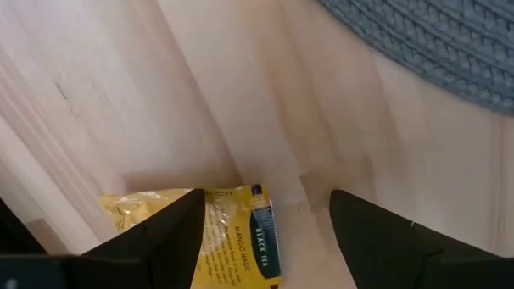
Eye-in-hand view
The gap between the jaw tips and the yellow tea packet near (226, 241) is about 1.1 in.
